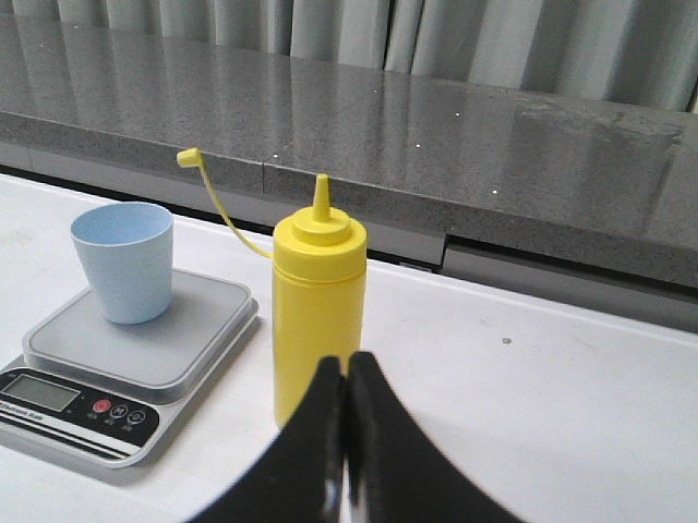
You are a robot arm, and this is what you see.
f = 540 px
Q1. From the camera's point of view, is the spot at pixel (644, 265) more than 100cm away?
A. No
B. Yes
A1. A

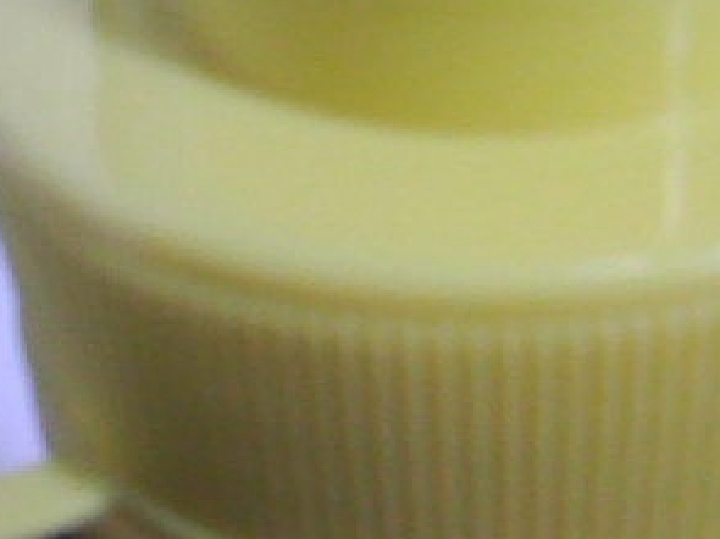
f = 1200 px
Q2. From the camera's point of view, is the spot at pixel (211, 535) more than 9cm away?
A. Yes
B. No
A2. B

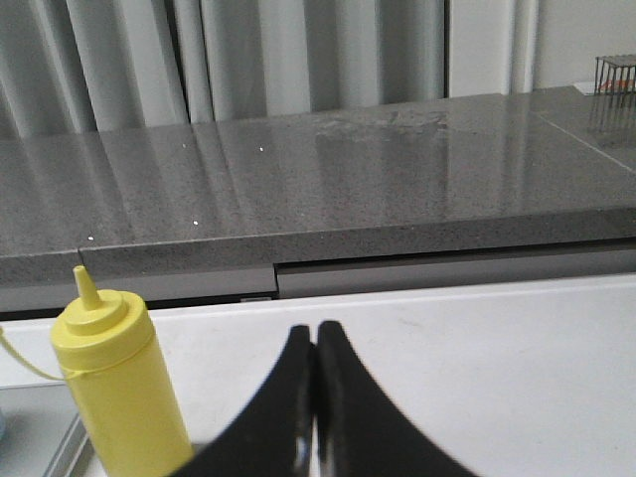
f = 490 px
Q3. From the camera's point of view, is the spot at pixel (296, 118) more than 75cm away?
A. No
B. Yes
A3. B

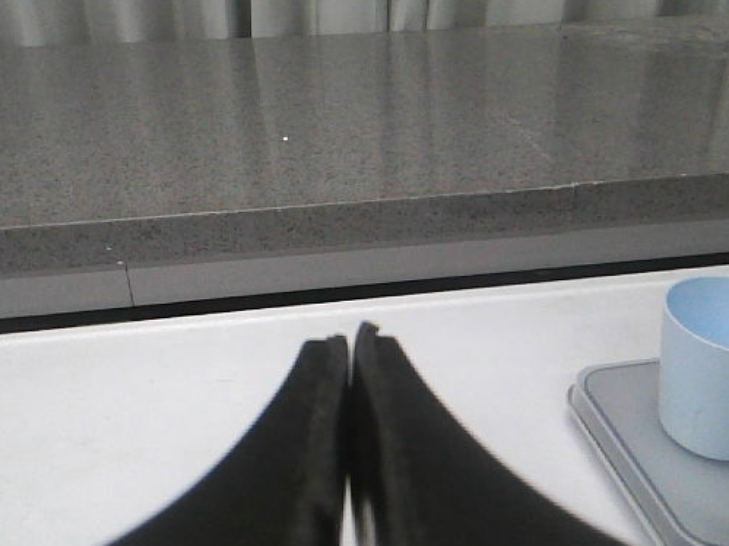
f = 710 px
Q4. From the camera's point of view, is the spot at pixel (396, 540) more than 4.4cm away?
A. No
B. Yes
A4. B

